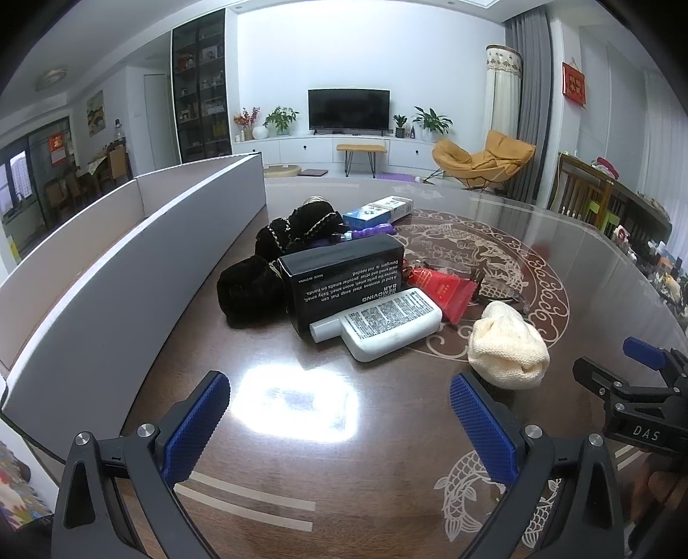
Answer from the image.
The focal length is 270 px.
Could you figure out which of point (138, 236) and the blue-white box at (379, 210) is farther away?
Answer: blue-white box at (379, 210)
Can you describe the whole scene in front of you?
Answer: I'm over a shiny brown table with decorative patterns, where a black box, a white bottle, a red packet, a cream cloth bundle and some other small items are gathered. A long white box side runs along the left. Behind the table is a bright living room with a television, potted plants and a lounge chair.
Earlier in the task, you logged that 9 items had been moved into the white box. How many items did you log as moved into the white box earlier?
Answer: I logged 9 items as moved into the white box.
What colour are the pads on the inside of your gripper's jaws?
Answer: The pads on my gripper's jaws are blue.
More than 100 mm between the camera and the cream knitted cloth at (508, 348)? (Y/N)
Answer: Y.
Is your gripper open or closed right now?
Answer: My gripper is open, with a wide gap between its jaws.
